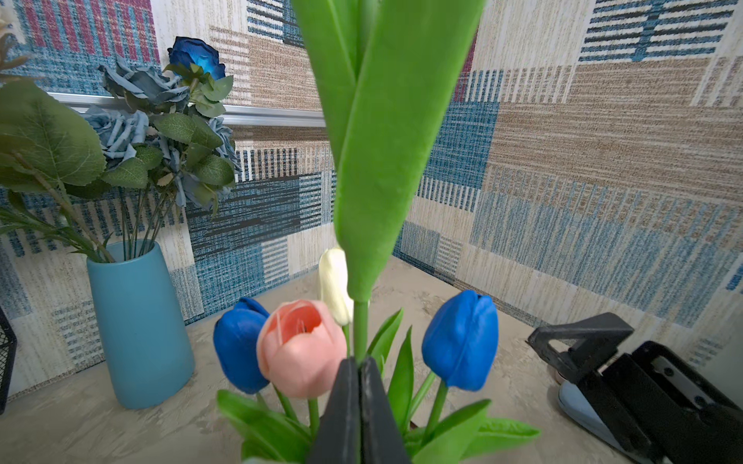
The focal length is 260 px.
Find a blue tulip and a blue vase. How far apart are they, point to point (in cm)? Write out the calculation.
Blue tulip: at (460, 340), depth ≈ 11.9 cm
Blue vase: at (145, 342), depth ≈ 34.5 cm
Difference across the image ≈ 34.2 cm
Depth difference = 34.5 - 11.9 = 22.6 cm
Straight-line distance = sqrt(difference across the image^2 + depth difference^2) = sqrt(34.2^2 + 22.6^2) = 41.0 cm
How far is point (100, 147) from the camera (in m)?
0.25
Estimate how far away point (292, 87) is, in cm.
56.4
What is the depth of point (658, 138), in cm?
43.5
